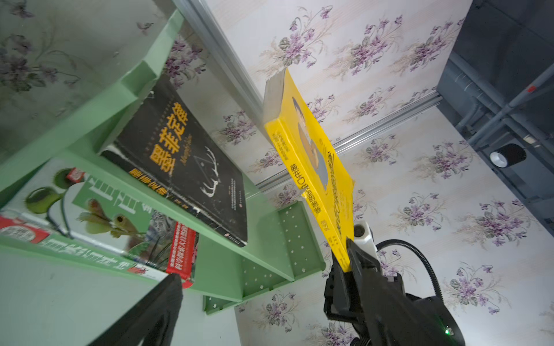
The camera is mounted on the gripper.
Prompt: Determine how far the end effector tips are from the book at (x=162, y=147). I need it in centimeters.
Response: 18.4 centimeters

